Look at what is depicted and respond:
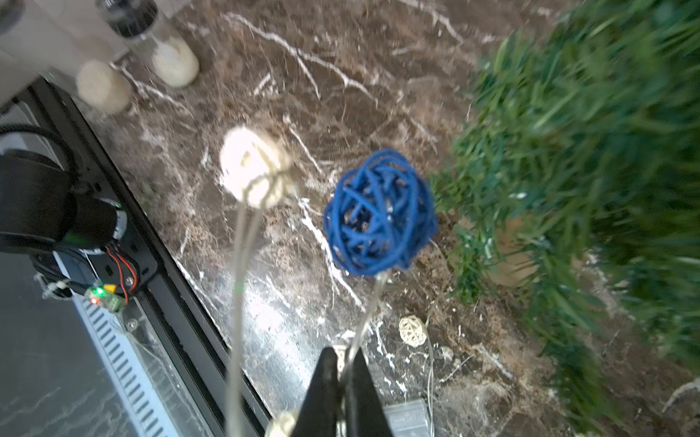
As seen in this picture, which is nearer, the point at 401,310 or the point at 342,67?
the point at 401,310

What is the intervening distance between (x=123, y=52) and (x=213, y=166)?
0.282 metres

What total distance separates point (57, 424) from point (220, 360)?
0.197 m

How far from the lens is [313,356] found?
0.983 feet

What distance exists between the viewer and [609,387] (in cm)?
27.8

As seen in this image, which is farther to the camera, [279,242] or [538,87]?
[279,242]

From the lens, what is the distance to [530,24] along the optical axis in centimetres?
37.9

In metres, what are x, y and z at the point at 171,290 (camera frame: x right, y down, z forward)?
(-0.231, 0.087, 0.326)

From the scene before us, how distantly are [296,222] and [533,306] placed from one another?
0.837 ft

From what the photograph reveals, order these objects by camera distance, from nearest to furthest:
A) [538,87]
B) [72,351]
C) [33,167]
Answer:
1. [538,87]
2. [33,167]
3. [72,351]

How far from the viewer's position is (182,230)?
0.342m

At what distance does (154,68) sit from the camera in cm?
36.4

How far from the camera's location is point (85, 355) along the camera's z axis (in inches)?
12.22

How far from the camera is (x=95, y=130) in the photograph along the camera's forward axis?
1.267 ft

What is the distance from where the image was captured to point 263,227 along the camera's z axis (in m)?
0.336

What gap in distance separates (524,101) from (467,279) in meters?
0.111

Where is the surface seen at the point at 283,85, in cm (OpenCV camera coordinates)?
(-10.1, -18.7, 38.2)
